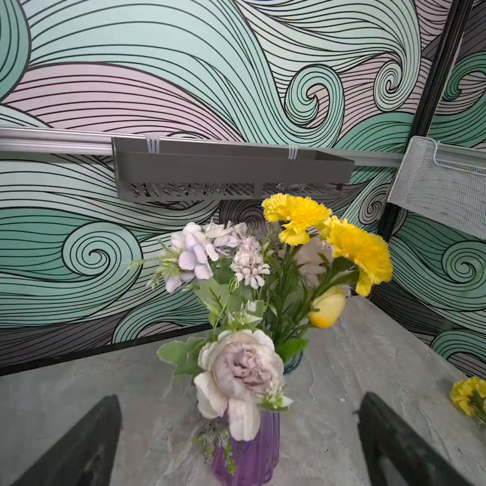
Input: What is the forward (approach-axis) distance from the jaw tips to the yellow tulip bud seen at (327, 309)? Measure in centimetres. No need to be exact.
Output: 16 centimetres
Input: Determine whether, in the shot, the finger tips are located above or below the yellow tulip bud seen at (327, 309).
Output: below
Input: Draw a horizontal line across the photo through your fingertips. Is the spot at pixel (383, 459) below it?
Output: yes
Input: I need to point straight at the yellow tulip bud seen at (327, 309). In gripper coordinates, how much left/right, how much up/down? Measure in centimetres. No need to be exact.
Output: 9 centimetres to the right; 9 centimetres down
